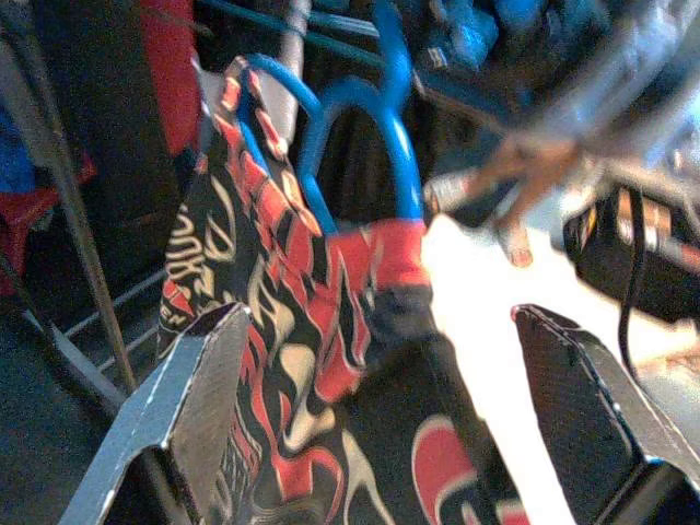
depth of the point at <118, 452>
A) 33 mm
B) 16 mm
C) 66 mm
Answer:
C
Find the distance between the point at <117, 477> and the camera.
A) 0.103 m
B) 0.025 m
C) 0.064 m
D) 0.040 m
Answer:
C
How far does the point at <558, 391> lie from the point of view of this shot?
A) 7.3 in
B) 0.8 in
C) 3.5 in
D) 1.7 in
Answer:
C
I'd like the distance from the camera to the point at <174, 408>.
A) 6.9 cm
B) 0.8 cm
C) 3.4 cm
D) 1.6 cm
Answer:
A
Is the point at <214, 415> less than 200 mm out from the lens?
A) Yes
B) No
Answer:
A
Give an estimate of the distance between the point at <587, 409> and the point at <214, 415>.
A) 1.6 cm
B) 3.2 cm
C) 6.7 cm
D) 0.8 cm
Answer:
C
